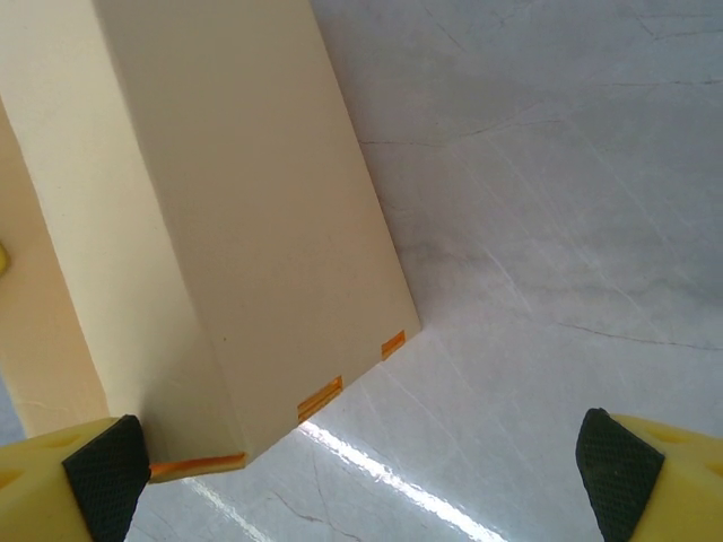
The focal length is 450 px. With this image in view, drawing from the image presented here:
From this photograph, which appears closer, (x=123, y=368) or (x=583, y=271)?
(x=123, y=368)

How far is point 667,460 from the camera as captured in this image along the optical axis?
0.223 ft

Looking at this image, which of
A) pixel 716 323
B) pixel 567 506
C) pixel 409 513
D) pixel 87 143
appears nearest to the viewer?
pixel 87 143

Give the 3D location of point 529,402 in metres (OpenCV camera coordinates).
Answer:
(0.058, 0.044, 0.149)

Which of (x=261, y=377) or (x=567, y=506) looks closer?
(x=261, y=377)

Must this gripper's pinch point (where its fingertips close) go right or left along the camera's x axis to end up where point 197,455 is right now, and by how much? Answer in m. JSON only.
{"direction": "left", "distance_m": 0.036}

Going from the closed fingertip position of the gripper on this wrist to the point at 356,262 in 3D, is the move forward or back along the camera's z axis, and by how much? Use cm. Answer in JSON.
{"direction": "forward", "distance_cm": 5.2}

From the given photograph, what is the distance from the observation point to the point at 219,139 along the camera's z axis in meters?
0.106

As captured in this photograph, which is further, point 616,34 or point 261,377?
point 616,34

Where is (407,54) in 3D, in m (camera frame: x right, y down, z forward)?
(0.019, -0.082, 0.166)

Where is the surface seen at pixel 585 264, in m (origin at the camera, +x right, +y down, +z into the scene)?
(0.072, -0.002, 0.139)

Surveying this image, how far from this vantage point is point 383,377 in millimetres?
175

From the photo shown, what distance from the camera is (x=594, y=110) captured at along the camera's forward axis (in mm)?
136

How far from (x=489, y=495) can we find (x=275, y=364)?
101mm

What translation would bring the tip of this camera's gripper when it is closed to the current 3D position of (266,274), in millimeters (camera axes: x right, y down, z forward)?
(-24, -34, 17)

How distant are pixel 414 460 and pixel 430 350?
0.143 ft

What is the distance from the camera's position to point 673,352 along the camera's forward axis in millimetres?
128

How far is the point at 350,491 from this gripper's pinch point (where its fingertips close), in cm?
10.8

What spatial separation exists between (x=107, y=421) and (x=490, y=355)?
11.7 cm

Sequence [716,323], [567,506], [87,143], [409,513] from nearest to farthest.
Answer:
[87,143], [716,323], [567,506], [409,513]

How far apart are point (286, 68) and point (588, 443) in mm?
132

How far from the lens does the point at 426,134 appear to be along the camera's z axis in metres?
0.164

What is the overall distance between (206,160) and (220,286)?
2.9cm

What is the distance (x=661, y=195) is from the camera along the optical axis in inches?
5.07

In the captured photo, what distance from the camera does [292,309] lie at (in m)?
0.115

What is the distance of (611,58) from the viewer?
134 millimetres

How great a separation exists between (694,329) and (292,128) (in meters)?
0.131
